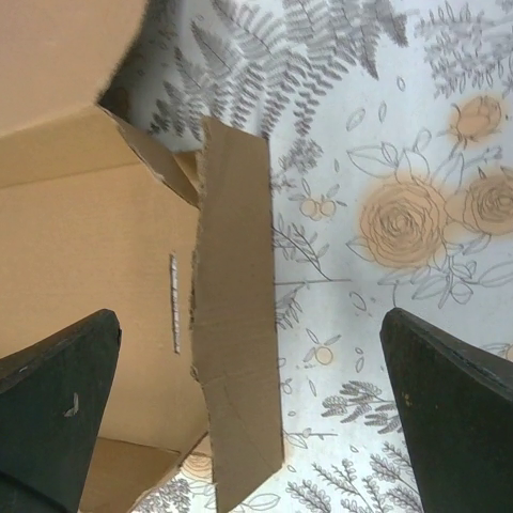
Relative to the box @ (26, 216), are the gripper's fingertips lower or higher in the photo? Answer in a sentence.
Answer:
The gripper's fingertips are lower in the photo.
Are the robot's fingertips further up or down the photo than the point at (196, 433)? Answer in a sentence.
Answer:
In the photo, the robot's fingertips appear further up.
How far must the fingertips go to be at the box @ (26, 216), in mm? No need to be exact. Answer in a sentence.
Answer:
Distance from the claw tips to the box is estimated at 252 mm.
